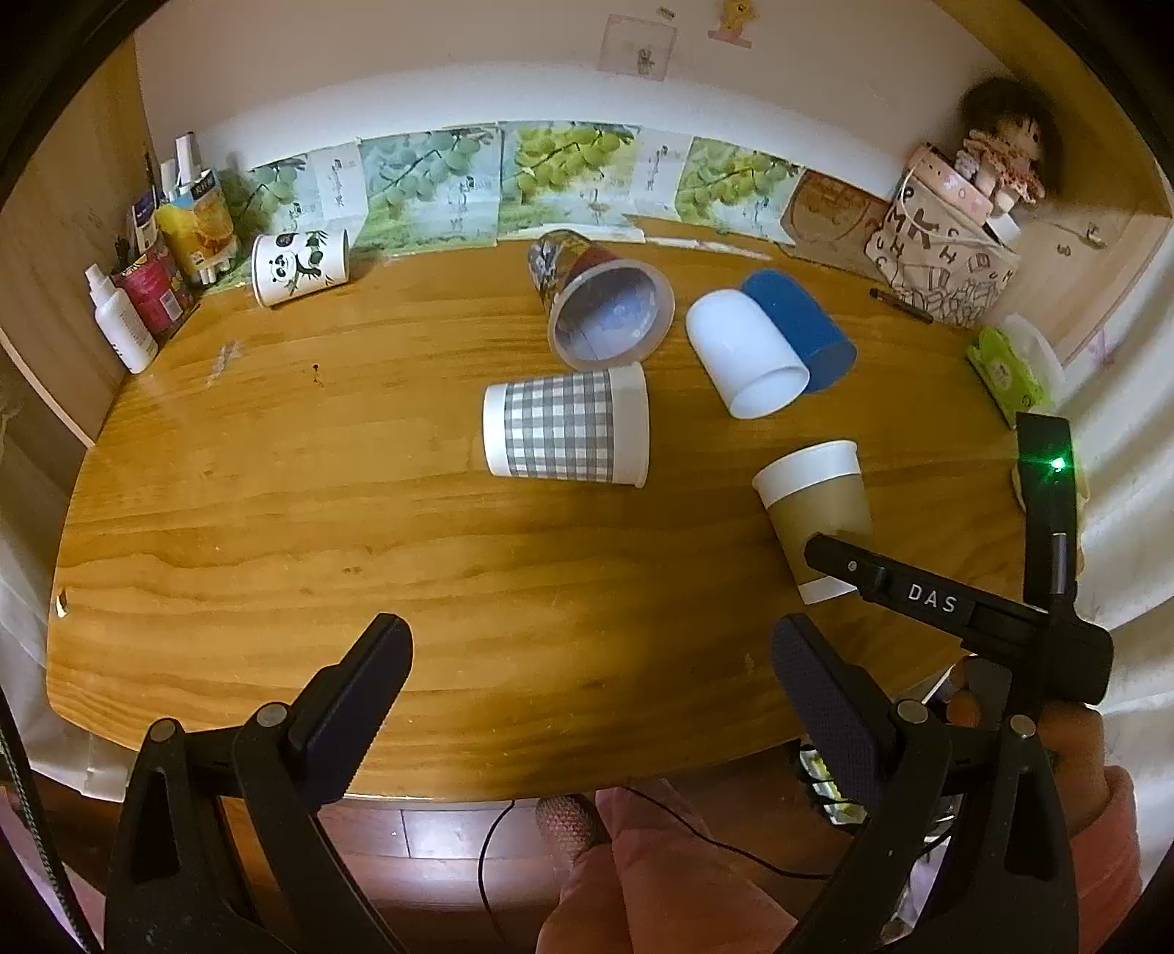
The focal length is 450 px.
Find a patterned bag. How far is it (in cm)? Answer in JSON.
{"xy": [931, 253], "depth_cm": 38.9}
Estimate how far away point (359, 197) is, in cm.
38.4
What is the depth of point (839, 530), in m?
0.217
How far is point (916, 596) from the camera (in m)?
0.134
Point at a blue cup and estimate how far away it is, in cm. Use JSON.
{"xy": [817, 339], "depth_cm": 28.8}
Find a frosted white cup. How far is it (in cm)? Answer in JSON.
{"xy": [756, 372], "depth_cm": 27.1}
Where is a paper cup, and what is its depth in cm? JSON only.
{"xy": [580, 425], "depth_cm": 22.3}
